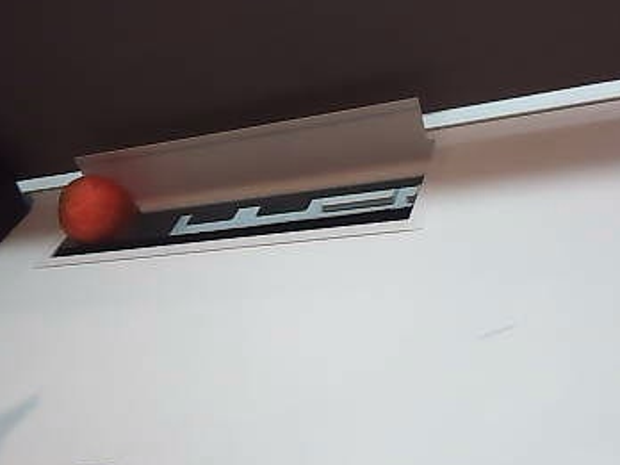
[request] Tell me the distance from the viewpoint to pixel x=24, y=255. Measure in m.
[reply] 0.823 m.
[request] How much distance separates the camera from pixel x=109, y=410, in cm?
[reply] 56.5 cm.
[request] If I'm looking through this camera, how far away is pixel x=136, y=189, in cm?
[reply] 82.8 cm.
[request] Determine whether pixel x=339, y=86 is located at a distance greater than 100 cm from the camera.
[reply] No.
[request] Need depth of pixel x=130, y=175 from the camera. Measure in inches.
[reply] 32.3 in.
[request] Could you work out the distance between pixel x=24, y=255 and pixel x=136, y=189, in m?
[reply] 0.132 m.
